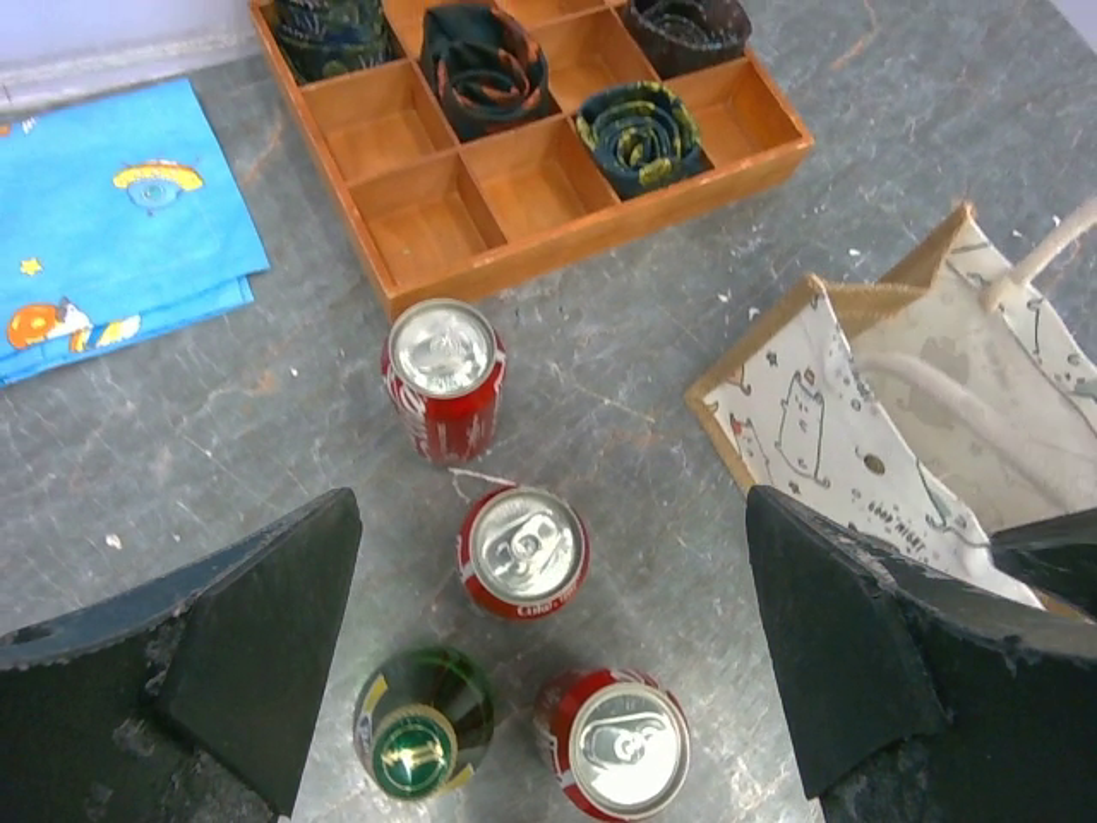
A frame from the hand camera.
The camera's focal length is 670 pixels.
1. Hey, which is nearer the camera, the red Coca-Cola can at (443, 359) or the red cola can at (611, 727)?
the red cola can
2. For this image, determine the depth of the green bottle. Round it.
about 9 inches
3. Let me check the distance from the red cola can at (611, 727) to the red Coca-Cola can at (443, 359). Round it.
about 7 inches
